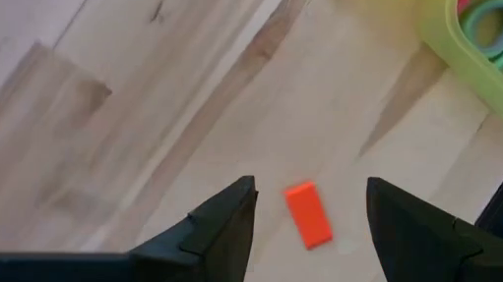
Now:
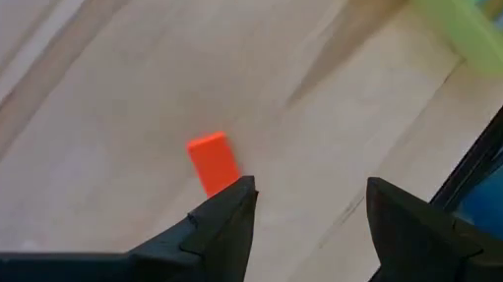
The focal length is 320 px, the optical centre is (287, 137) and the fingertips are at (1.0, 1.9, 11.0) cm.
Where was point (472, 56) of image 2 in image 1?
[499, 109]
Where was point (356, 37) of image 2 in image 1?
[409, 99]
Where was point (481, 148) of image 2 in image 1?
out of view
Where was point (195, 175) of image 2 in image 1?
[290, 216]
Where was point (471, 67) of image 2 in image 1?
[499, 116]
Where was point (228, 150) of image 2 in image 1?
[317, 197]
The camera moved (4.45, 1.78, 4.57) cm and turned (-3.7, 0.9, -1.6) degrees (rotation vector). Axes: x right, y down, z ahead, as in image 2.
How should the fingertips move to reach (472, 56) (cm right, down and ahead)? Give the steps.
Match in image 1: (499, 109)
Lens distortion: small
With the camera's turn undone = (499, 109) rotated by (3.7, -0.9, 1.6) degrees = (494, 94)
Disparity in y = 94 - 56 = 38 px
Pixels from centre = 94 - 137 = -43 px
Depth = (focal length * move down - pixels from centre * move ahead) / disparity = (320 * 1.78 - (-43) * 4.57) / 38 = (569.6 - (-196.51)) / 38 = 766.11 / 38 = 20.2 cm
Right of the camera = (x - centre x) * depth / focal length = (472 - 287) * 20.2 / 320 = 11.7 cm
Down from the camera = (y - centre y) * depth / focal length = (56 - 137) * 20.2 / 320 = -5.1 cm
Offset = (right, down, depth) - fingertips = (11.7, -5.1, 20.2) - (1.0, 1.9, 11.0) = (10.7, -7.0, 9.2) cm
Between the fingers? no
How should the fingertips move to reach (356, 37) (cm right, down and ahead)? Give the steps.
Match in image 1: (409, 99)
Lens distortion: small
With the camera's turn undone = (409, 99) rotated by (3.7, -0.9, 1.6) degrees = (406, 82)
Disparity in x = 406 - 356 = 50 px
Pixels from centre = 406 - 287 = 119 px
Depth = (focal length * move right - pixels from centre * move ahead) / disparity = (320 * 4.45 - 119 * 4.57) / 50 = (1424 - 543.83) / 50 = 880.17 / 50 = 17.6 cm
Right of the camera = (x - centre x) * depth / focal length = (356 - 287) * 17.6 / 320 = 3.8 cm
Down from the camera = (y - centre y) * depth / focal length = (37 - 137) * 17.6 / 320 = -5.5 cm
Offset = (right, down, depth) - fingertips = (3.8, -5.5, 17.6) - (1.0, 1.9, 11.0) = (2.8, -7.4, 6.6) cm
Between the fingers? no
